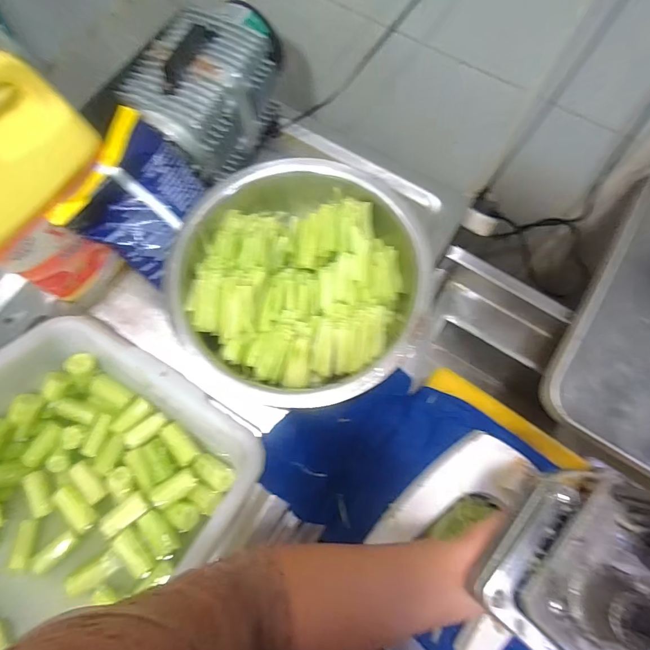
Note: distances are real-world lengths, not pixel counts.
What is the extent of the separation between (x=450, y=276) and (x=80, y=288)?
543 millimetres

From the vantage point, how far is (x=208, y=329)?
1.646 feet

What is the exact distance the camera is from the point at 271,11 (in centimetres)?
67.4

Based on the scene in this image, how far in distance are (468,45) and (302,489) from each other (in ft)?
2.18

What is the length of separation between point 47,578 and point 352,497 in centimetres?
41.9

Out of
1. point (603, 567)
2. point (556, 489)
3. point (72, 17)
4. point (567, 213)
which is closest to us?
point (603, 567)

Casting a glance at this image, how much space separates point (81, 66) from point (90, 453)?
567mm

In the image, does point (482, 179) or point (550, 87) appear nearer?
point (550, 87)

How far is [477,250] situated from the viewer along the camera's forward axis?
2.837ft

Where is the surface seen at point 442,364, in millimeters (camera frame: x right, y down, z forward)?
(212, 72, 698)

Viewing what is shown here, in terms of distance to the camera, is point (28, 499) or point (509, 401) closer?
point (28, 499)

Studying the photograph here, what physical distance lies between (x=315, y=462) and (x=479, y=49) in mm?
625

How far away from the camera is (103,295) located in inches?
23.48

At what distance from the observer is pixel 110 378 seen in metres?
0.60

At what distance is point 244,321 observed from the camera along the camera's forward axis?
49.7 centimetres

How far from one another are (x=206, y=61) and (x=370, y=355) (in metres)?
0.45

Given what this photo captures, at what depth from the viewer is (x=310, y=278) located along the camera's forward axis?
55.8 cm

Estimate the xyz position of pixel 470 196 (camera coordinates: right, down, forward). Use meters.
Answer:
(0.268, -0.237, 0.714)

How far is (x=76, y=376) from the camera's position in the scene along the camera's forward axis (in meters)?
0.57

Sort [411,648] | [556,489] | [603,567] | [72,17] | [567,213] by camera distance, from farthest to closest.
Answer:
1. [567,213]
2. [72,17]
3. [411,648]
4. [556,489]
5. [603,567]

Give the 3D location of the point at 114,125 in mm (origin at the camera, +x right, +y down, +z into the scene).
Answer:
(-264, -250, 486)

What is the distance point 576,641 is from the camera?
267mm

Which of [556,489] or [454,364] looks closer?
[556,489]
